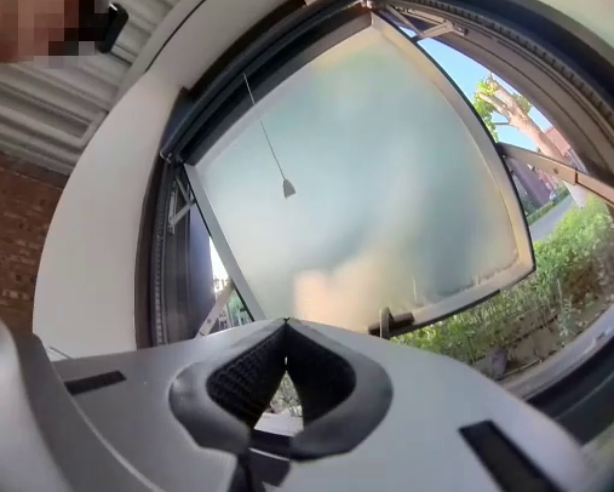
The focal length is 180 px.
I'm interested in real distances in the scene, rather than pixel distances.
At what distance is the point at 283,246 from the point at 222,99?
0.468 m

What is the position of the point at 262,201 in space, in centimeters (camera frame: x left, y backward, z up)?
(13.2, -51.9, 13.0)

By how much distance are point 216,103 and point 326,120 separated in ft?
1.060

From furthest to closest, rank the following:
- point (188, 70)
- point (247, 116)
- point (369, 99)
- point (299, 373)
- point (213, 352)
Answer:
point (188, 70), point (247, 116), point (369, 99), point (299, 373), point (213, 352)

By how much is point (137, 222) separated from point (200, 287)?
27.4 cm

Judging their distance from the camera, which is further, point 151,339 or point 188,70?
point 188,70

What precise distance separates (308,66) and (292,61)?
2.41 inches

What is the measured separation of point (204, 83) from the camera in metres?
0.721

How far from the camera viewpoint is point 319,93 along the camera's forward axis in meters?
0.400

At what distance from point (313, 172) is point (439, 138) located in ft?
1.045

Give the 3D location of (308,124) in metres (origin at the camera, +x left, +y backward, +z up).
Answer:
(-0.009, -0.431, 0.326)

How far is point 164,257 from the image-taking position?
385 millimetres

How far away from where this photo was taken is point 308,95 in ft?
1.343

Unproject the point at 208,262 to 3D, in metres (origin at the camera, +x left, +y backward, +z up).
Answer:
(0.325, -0.560, -0.059)

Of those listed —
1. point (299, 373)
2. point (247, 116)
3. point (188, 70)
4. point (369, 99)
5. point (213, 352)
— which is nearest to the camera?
point (213, 352)

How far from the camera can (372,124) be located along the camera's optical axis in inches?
14.99

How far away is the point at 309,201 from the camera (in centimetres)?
47.6

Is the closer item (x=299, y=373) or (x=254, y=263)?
(x=299, y=373)

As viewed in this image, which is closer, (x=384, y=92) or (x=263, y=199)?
(x=384, y=92)

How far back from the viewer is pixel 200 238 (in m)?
0.551

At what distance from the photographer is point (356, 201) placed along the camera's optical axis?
17.21 inches

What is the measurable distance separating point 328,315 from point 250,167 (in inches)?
19.49

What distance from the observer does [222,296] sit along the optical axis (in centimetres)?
52.0
